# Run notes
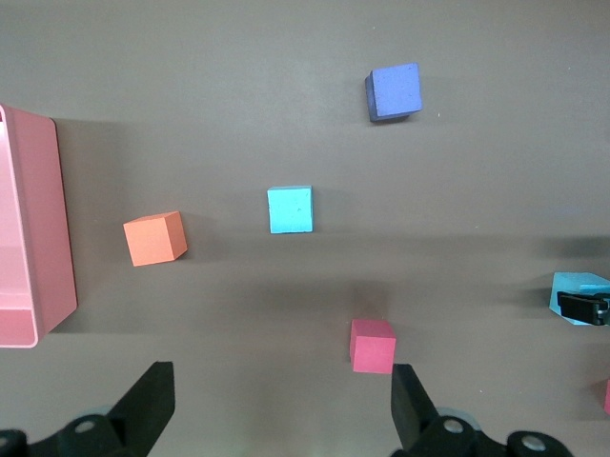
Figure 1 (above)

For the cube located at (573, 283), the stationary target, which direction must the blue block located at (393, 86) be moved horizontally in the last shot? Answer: right
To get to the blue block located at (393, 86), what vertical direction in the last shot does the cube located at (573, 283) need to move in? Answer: up
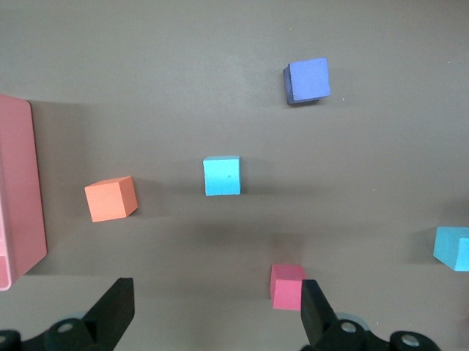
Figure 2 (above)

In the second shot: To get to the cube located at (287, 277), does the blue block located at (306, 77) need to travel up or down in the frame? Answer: down
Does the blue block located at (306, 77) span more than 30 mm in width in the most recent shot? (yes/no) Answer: yes
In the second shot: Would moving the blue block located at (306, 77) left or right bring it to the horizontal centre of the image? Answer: left
